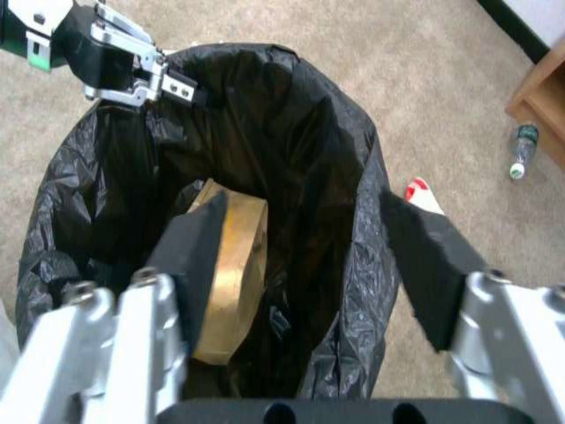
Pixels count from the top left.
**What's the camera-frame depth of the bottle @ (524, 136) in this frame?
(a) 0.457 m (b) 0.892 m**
(b) 0.892 m

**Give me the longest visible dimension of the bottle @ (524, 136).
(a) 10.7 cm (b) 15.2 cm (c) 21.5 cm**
(b) 15.2 cm

